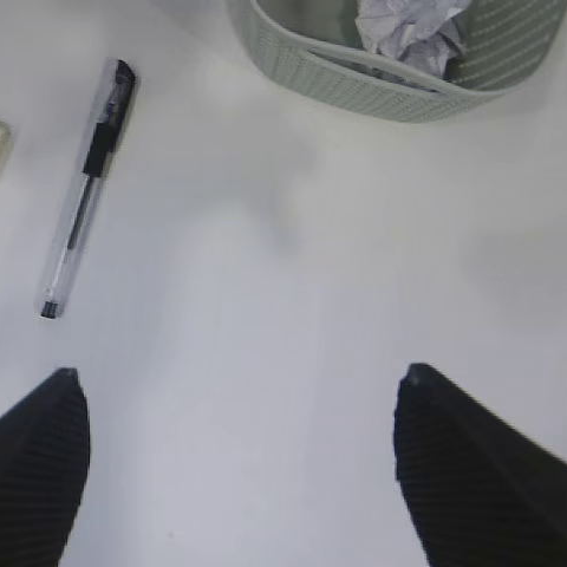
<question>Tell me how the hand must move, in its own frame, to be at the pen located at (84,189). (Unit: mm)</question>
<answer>82 mm left, 26 mm down and 217 mm forward.</answer>
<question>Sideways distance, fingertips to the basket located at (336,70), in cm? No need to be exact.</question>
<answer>5 cm right.</answer>
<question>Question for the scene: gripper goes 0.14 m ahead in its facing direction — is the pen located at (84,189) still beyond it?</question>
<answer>Yes.</answer>
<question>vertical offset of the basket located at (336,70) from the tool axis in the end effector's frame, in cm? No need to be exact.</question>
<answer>4 cm up.</answer>
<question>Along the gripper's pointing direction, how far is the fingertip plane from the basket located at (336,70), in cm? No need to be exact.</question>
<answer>Approximately 18 cm.</answer>
